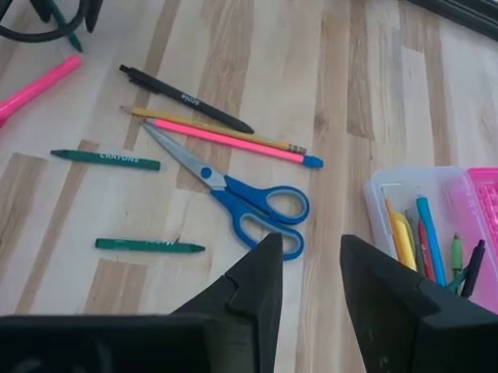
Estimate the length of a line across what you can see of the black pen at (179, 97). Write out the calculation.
True span ≈ 14.3 cm
Endpoints: (120, 68), (252, 133)
Span in the image = √((252 - 120)² + (133 - 68)²) = 147 px
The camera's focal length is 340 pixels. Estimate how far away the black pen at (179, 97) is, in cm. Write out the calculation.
Depth = focal length × true span / span in the image = 340 × 14.3 / 147 = 33.1 cm
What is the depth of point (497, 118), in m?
0.524
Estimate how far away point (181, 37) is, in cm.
37.1
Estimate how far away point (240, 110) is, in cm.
36.5
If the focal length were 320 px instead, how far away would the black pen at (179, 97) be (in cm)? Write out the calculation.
Depth = focal length × true span / span in the image = 320 × 14.3 / 147 = 31.1 cm
